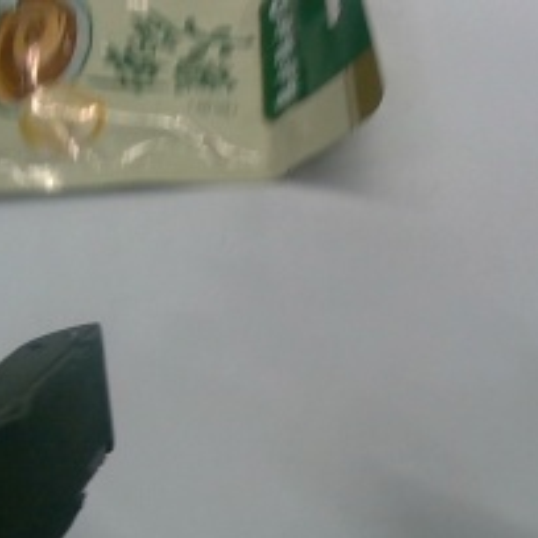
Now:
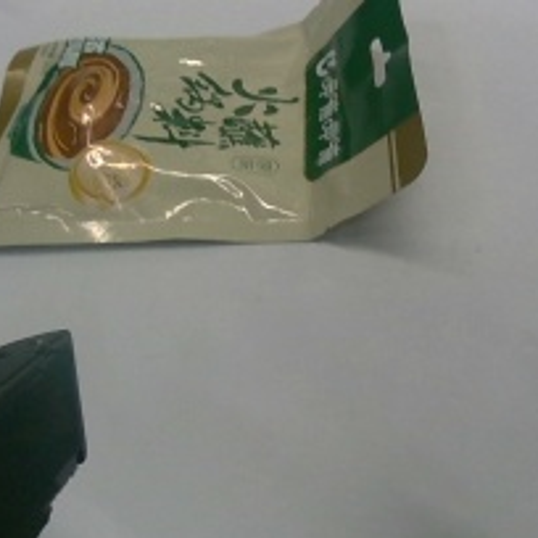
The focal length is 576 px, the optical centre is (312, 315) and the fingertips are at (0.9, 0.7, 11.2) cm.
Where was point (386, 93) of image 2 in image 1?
[341, 29]
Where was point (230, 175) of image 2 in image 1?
[188, 117]
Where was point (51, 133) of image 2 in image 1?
out of view
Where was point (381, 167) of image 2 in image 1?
[338, 104]
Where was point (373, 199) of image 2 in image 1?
[331, 136]
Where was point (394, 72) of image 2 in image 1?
[348, 6]
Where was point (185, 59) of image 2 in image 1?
out of view
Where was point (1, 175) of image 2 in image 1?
out of view
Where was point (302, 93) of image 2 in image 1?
[257, 31]
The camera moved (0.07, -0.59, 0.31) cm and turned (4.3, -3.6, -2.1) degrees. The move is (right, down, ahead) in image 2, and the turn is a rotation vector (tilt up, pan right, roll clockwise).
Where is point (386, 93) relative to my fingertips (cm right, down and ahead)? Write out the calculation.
In image 1: (341, 29)
Lens distortion: small, but the shift is too small to rely on once the turn is undone
Estimated depth ≈ 19.7 cm
Right of the camera = (x − centre x) × depth ÷ focal length = (386 − 312) × 19.7 ÷ 576 = 2.5 cm
Down from the camera = (y − centre y) × depth ÷ focal length = (93 − 315) × 19.7 ÷ 576 = -7.6 cm
Offset = (right, down, depth) − fingertips = (2.5, -7.6, 19.7) − (0.9, 0.7, 11.2) = (1.6, -8.3, 8.5) cm
Between the fingers? no
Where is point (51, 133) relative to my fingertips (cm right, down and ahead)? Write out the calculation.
In image 1: out of view, so can't triangulate
Estimated depth ≈ 21.7 cm
Right of the camera = (x − centre x) × depth ÷ focal length = (51 − 312) × 21.7 ÷ 576 = -9.8 cm
Down from the camera = (y − centre y) × depth ÷ focal length = (133 − 315) × 21.7 ÷ 576 = -6.9 cm
Offset = (right, down, depth) − fingertips = (-9.8, -6.9, 21.7) − (0.9, 0.7, 11.2) = (-10.7, -7.6, 10.5) cm
Between the fingers? no
